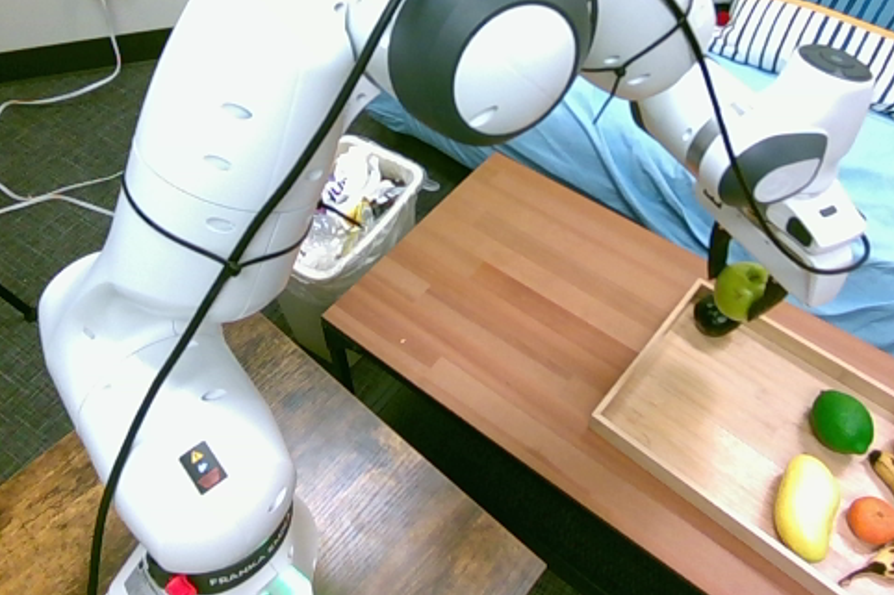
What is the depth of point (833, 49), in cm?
67.4
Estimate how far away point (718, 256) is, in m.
0.90
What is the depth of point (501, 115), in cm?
37.9
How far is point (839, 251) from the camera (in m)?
0.73
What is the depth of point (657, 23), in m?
0.47
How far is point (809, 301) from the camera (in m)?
0.76
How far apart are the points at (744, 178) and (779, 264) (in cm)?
19.1
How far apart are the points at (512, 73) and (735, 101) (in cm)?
38.8
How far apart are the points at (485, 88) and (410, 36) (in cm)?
4.5
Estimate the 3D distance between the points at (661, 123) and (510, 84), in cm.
39.5
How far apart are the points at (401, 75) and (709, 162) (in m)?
0.40
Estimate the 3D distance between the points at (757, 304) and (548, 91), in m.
0.59
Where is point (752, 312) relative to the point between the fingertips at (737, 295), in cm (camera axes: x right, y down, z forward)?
0.3, 1.5, -3.6
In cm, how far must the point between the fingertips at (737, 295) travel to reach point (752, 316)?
3.9
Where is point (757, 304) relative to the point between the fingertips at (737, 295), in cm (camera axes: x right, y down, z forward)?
0.3, 0.4, -4.9
